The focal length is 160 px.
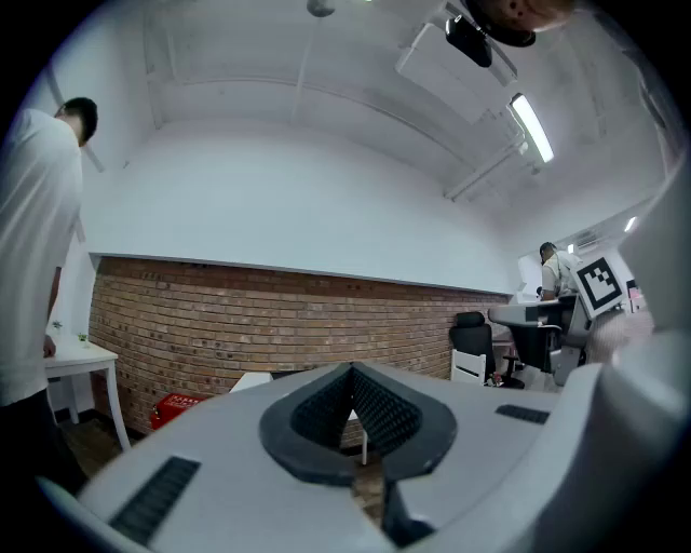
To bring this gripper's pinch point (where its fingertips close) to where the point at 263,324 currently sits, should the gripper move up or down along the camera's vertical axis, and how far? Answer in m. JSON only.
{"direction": "down", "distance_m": 0.246}

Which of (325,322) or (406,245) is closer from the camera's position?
(325,322)

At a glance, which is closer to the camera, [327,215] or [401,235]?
[327,215]

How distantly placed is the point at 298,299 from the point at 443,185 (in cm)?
258.6

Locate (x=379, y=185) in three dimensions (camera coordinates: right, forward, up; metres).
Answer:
(0.320, 1.503, 0.949)

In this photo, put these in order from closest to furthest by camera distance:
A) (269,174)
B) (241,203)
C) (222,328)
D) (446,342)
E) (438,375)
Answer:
(222,328) → (241,203) → (269,174) → (438,375) → (446,342)

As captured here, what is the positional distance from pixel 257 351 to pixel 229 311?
31.5cm

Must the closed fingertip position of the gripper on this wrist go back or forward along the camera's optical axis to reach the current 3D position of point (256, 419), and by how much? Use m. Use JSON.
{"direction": "back", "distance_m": 0.067}

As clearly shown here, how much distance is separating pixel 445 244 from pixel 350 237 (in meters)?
1.157

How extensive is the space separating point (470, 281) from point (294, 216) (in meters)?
1.979

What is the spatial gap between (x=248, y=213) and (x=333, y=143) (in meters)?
1.246

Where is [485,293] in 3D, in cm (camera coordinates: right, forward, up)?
(199.4, 194.9, -21.4)

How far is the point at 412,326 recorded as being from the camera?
1.358 meters

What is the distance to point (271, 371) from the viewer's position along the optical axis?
2.951 feet

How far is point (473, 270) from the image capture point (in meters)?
1.751

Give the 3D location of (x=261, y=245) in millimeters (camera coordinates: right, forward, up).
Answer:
(-549, 955, 210)

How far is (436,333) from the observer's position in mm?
1441

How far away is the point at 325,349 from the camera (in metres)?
1.060

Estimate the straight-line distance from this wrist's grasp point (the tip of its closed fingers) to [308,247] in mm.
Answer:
1029

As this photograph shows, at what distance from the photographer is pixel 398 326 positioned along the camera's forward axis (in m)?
1.310

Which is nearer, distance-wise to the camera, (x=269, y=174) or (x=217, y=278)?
(x=217, y=278)

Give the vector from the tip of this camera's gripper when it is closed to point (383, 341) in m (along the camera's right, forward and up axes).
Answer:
(0.276, 1.115, -0.450)

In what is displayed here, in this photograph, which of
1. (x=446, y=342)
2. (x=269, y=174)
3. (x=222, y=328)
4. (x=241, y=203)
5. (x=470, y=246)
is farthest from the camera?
(x=470, y=246)

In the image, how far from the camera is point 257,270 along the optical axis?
1.038 meters

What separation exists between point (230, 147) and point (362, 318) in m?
1.895

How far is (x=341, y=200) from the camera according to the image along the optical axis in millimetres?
1277

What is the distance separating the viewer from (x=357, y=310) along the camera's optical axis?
4.007 ft
